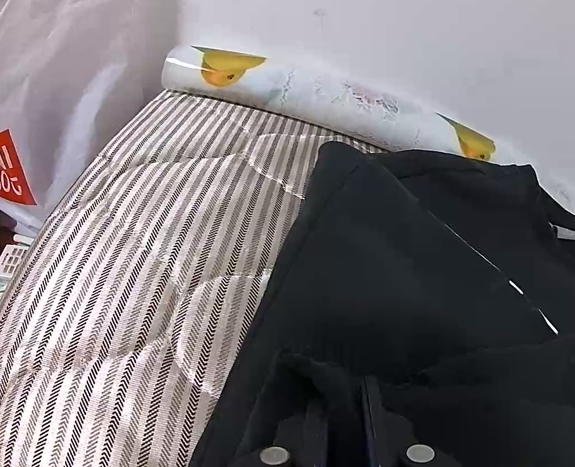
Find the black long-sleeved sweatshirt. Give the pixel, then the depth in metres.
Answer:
(406,274), 0.159 metres

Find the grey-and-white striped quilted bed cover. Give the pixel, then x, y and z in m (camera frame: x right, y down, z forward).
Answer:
[123,302], at (-0.080, 0.029, 0.153)

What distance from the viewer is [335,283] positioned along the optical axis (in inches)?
5.89

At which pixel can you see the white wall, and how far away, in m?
(463, 18), 0.259 m

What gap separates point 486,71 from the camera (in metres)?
0.287

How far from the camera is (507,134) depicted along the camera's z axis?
1.061 ft

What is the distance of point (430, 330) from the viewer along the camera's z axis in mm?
140

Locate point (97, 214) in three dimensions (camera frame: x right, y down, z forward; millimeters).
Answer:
(-113, -16, 186)

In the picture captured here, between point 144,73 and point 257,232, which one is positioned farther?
point 144,73

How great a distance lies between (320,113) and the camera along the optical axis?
29.4 centimetres

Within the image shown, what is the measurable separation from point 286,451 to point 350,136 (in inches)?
11.13

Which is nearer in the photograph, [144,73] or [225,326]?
[225,326]

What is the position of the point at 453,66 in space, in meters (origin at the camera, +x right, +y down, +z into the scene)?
(0.155, -0.176, 0.294)

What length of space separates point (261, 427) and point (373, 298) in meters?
0.075

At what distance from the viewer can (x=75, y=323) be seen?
0.458 ft

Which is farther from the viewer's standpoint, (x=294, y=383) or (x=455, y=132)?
(x=455, y=132)

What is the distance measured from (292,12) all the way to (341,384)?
1.057 ft

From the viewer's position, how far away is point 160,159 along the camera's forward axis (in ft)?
0.755

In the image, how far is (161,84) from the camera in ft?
0.972

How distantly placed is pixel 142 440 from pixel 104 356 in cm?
4.1
